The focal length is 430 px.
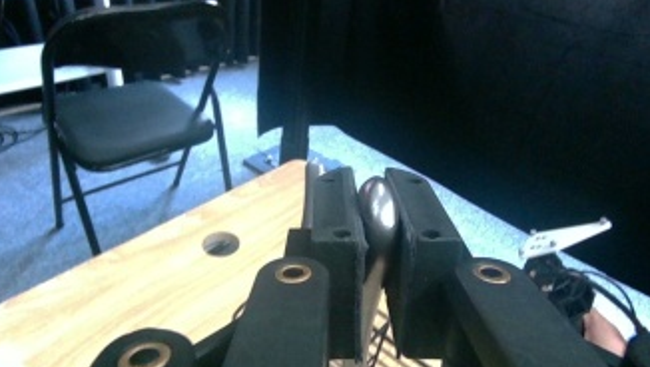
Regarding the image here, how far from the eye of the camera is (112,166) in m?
1.058

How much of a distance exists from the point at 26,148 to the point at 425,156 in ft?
5.185

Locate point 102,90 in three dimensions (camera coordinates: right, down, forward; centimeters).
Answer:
(-65.6, -27.3, 128.1)

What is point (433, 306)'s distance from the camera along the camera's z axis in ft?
0.263

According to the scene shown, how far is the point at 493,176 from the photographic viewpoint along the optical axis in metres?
1.393

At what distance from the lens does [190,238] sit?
586 millimetres

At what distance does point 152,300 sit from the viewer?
1.629 ft

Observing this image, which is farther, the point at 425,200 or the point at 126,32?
the point at 126,32

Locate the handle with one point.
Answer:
(377, 214)

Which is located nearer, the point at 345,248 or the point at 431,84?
the point at 345,248

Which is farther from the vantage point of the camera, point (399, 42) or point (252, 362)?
point (399, 42)

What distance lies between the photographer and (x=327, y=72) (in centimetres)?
169.3

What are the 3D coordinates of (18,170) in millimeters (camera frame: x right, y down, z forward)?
(-1158, -49, 1632)

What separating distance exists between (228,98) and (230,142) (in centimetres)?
45.8

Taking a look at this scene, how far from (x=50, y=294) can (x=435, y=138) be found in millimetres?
1267

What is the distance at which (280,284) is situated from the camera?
0.068 metres

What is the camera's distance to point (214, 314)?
0.491m

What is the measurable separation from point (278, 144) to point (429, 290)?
1.944m
